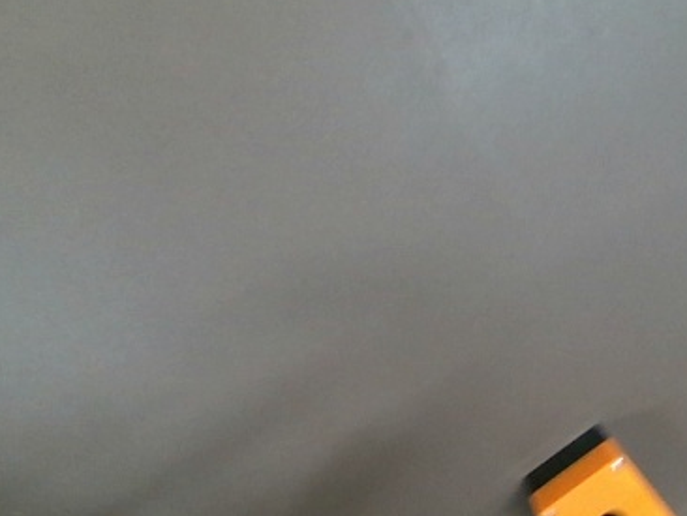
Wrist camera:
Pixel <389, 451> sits 0.545 m from the camera.
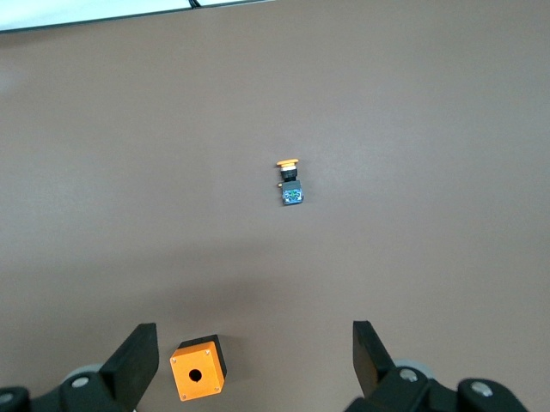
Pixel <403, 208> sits 0.599 m from the camera.
